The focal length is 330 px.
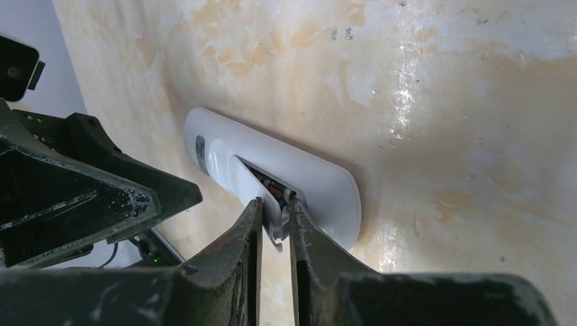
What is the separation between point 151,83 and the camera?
0.947 ft

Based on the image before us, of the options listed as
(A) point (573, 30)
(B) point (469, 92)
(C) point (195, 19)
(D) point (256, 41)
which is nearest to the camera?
(A) point (573, 30)

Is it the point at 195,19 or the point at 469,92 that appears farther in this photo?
the point at 195,19

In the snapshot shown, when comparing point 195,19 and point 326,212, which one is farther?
point 195,19

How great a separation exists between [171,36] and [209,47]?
5.1 cm

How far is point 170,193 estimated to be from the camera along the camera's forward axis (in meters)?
0.214

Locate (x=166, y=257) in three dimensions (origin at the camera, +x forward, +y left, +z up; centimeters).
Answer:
(42.2, 15.7, -12.1)

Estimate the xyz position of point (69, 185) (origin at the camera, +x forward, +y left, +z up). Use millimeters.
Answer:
(174, 117, -12)

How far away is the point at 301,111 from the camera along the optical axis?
0.158 metres

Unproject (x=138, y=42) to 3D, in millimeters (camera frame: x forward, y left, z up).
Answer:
(282, 130, 105)

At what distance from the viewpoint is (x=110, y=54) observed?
13.70 inches

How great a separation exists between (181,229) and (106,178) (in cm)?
20.7

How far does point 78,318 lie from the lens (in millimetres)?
31

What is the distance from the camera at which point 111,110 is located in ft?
1.377

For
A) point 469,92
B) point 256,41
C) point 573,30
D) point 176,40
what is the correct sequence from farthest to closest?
point 176,40, point 256,41, point 469,92, point 573,30

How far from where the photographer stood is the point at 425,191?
0.123m

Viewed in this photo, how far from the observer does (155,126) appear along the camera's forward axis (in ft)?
1.042

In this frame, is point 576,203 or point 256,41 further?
point 256,41

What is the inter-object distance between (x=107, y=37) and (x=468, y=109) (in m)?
0.358

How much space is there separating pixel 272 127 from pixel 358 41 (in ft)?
0.236

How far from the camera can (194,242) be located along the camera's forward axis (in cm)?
34.6

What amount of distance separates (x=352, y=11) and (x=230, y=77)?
9.4 centimetres

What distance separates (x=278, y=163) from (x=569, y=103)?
0.356 feet
